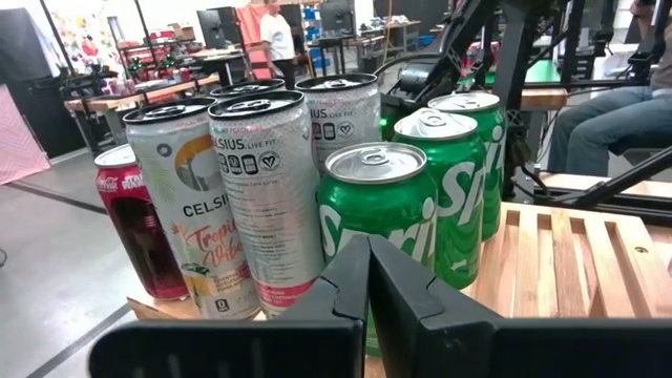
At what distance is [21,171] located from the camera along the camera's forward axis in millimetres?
3758

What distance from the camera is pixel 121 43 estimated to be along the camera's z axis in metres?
3.722

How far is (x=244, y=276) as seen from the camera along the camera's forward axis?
23.8 cm

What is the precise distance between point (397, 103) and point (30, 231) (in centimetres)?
339.1

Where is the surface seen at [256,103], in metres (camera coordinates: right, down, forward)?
(-0.045, -0.049, 0.189)

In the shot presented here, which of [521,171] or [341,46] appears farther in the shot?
[341,46]

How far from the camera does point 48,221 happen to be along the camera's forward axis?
281.5cm

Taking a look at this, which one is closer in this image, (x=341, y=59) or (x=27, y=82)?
(x=27, y=82)

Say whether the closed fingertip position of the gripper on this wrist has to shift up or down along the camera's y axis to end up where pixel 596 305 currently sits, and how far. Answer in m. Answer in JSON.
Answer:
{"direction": "down", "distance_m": 0.062}

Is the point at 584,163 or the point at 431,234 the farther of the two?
the point at 584,163

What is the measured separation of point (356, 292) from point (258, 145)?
4.61 inches

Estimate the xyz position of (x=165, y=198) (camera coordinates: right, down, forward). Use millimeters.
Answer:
(-103, 4, 201)

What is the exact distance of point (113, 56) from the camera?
383.2 cm

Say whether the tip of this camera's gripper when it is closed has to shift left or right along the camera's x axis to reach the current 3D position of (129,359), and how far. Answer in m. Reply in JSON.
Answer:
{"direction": "left", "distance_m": 0.032}

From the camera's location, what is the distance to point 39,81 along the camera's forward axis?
3653 millimetres

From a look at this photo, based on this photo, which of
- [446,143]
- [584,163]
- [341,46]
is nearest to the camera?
[446,143]

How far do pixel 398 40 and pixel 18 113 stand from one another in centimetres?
492.8

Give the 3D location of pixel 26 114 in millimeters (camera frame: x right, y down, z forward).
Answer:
(-3377, -832, 3652)

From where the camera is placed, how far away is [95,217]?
279.5 centimetres

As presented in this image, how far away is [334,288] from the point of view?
0.069 m

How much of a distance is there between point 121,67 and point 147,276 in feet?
14.584

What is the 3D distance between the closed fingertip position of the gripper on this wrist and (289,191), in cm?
8.4

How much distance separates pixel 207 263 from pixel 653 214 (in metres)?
0.716

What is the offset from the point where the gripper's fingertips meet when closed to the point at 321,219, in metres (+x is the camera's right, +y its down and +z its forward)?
(-0.019, -0.004, 0.076)

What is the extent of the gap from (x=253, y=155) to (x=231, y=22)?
15.026ft

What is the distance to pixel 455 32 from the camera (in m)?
0.495

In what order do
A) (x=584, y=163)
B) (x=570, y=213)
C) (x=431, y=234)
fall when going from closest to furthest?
(x=431, y=234) < (x=570, y=213) < (x=584, y=163)
